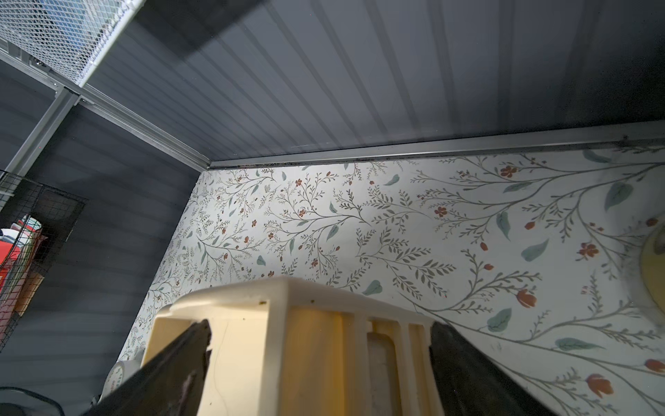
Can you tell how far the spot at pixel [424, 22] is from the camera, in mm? About 251 millimetres.
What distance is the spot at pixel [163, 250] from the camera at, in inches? About 31.7 inches.
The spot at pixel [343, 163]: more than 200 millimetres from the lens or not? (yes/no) Yes.
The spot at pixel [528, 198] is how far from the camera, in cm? About 27.9 centimetres.
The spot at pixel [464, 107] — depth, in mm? About 332 millimetres.
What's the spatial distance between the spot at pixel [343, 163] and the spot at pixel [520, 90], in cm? About 28.3 centimetres.
